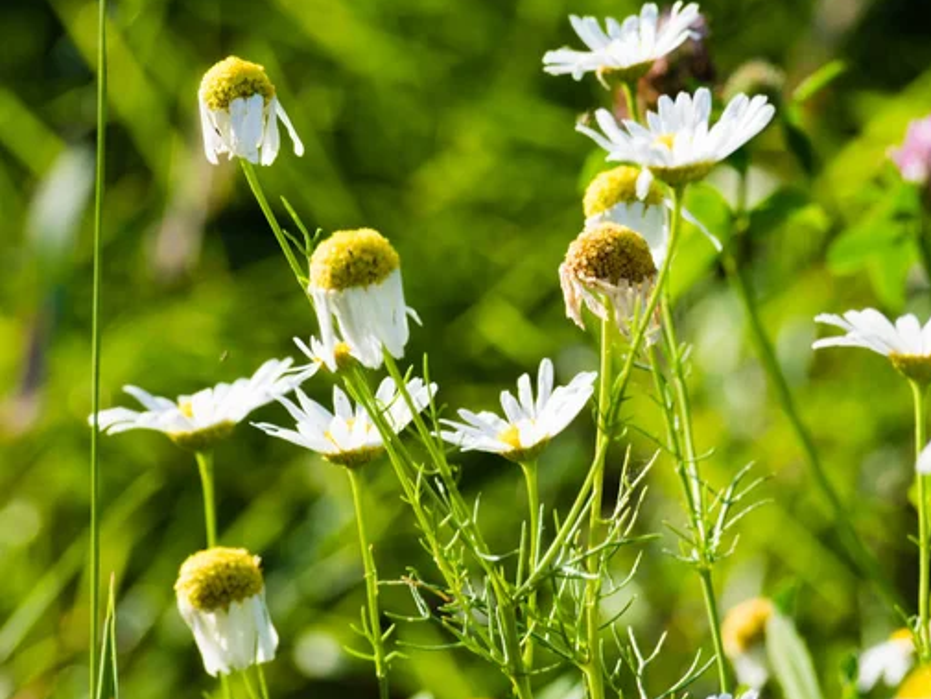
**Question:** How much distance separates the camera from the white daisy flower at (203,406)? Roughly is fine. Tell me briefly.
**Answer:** 43 centimetres, roughly.

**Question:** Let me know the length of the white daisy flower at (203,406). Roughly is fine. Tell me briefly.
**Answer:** 4 centimetres or so.

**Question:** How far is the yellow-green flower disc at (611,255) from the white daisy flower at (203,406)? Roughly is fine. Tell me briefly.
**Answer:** Around 9 centimetres.

